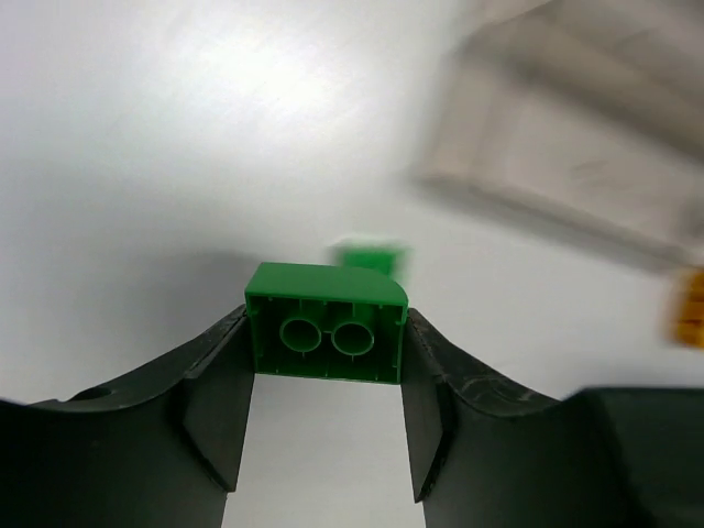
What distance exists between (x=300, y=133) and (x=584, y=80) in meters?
0.170

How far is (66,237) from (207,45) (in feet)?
0.356

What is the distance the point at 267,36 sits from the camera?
198mm

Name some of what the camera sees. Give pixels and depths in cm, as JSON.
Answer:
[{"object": "small green studded plastic brick", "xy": [327, 331], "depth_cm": 13.0}]

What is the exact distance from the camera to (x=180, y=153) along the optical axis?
0.201 metres

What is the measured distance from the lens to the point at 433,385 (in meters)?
0.089

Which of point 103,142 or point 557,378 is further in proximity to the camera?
point 557,378

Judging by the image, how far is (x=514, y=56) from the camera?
232mm

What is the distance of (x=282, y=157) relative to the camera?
0.702 ft

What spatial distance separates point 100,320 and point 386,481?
202mm

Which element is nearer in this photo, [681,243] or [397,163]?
[397,163]

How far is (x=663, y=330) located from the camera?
320mm

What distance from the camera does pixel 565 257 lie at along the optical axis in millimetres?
277

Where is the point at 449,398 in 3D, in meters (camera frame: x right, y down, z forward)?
(0.019, 0.024, 0.079)

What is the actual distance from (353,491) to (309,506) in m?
0.030

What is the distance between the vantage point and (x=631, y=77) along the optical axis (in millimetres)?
255

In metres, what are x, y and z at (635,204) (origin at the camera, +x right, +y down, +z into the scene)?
(0.192, -0.042, 0.281)
